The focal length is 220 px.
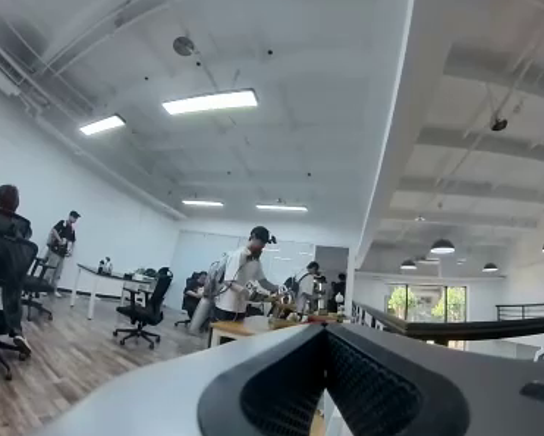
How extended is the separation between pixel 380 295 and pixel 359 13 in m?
6.081

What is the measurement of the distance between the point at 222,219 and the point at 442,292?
21.370 ft

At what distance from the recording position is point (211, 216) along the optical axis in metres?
6.563

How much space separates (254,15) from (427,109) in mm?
2102

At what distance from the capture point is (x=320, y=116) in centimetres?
318.7

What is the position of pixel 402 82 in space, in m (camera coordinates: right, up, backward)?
(0.627, 0.695, -0.879)

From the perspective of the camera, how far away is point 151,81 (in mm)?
3067

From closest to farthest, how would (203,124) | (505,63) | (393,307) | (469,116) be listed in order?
(505,63) < (469,116) < (203,124) < (393,307)

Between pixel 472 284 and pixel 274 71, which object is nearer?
pixel 274 71

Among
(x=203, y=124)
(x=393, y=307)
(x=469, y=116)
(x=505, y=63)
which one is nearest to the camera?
(x=505, y=63)

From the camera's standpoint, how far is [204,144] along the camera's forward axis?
4587 mm

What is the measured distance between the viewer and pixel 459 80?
179.4cm

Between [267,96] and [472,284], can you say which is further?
[472,284]

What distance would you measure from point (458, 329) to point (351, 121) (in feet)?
10.360

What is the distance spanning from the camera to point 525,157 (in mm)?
2183

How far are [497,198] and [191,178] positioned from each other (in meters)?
7.747

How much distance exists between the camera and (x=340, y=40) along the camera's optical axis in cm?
195.0

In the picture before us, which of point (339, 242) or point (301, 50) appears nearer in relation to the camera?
point (301, 50)

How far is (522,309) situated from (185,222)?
1036.0 cm

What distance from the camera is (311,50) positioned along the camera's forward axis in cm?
218.0

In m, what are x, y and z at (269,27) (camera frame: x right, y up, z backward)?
(-0.134, 2.074, -2.003)

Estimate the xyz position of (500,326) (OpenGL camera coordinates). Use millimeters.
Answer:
(1142, -591, -693)

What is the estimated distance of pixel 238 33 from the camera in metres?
2.142
